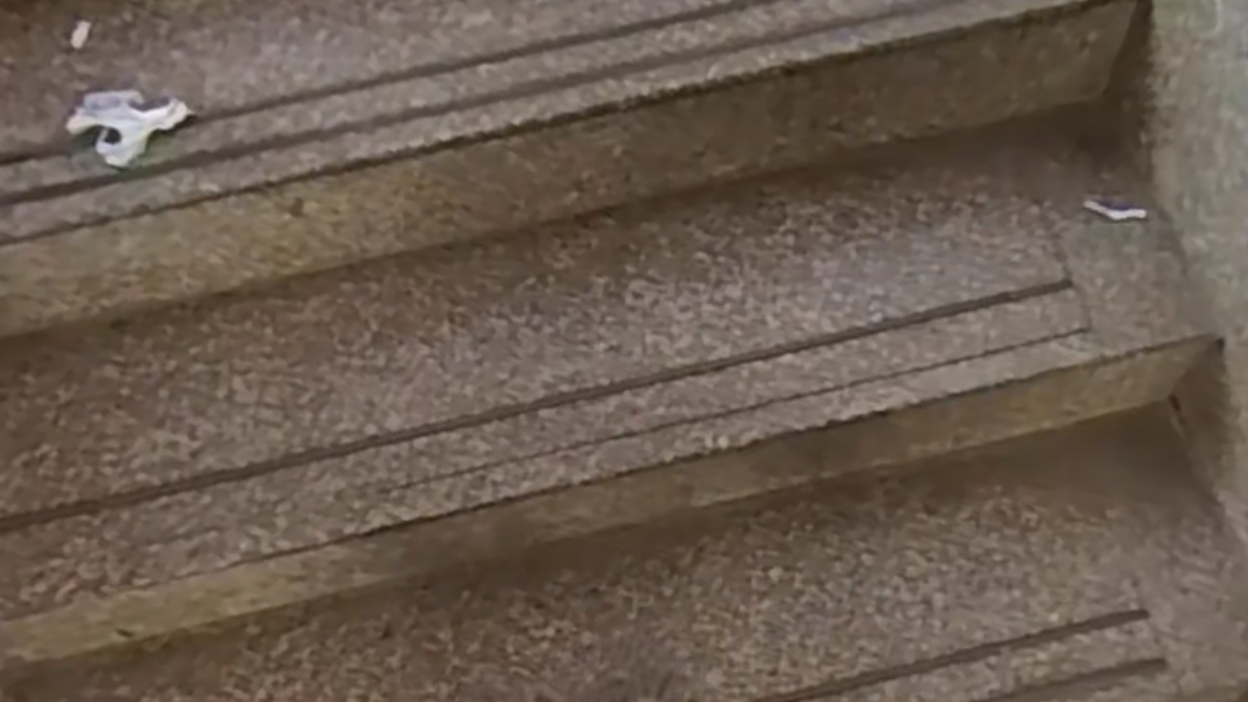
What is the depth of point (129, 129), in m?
1.02
